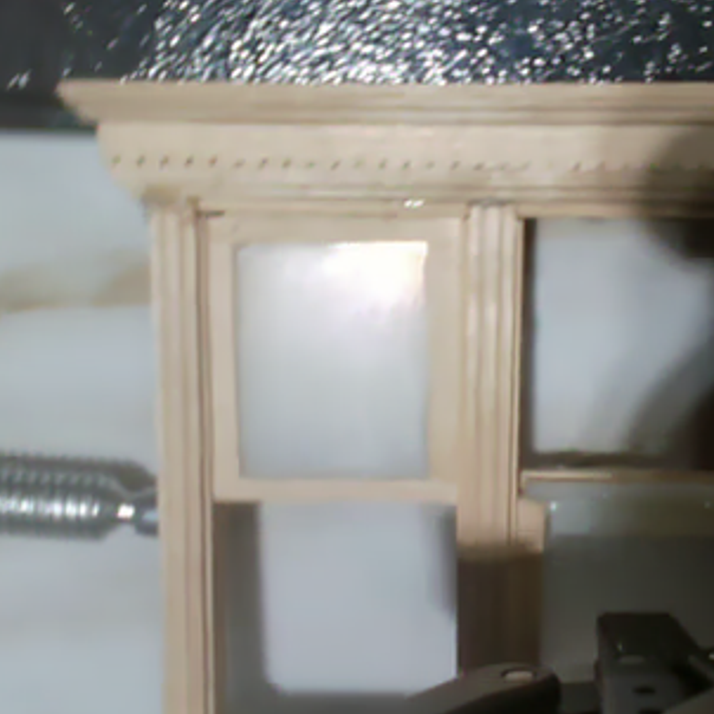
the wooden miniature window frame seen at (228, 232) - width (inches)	2.0
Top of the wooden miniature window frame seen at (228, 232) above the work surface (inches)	0.9
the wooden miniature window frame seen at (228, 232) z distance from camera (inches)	8.6
